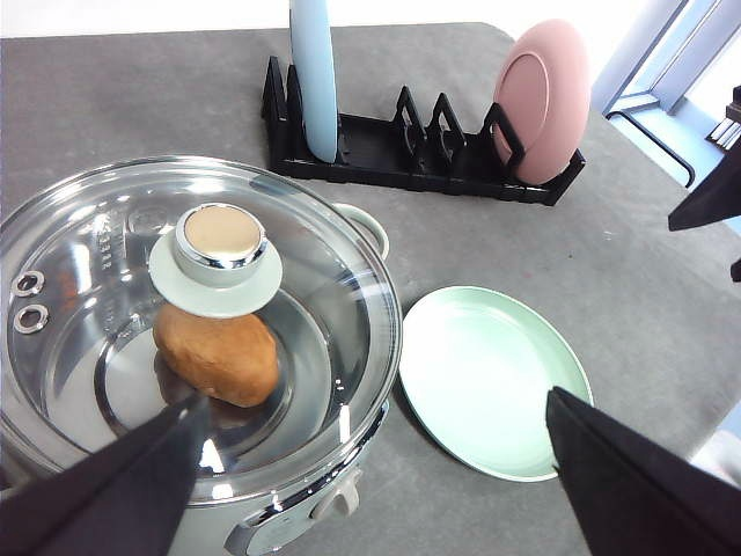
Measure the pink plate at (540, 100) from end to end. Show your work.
Real size: about 19.1 cm
Endpoints: (536, 25), (549, 181)
Size in pixels = sqrt((549 - 536)^2 + (181 - 25)^2) = 157 px
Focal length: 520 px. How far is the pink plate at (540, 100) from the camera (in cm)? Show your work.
Distance from the camera = focal length * real size / size in pixels = 520 * 19.1 / 157 = 63.3 cm
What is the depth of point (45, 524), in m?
0.073
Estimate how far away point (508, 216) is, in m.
0.714
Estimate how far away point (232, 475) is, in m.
0.271
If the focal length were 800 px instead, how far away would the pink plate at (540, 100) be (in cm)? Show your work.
Distance from the camera = focal length * real size / size in pixels = 800 * 19.1 / 157 = 97.3 cm
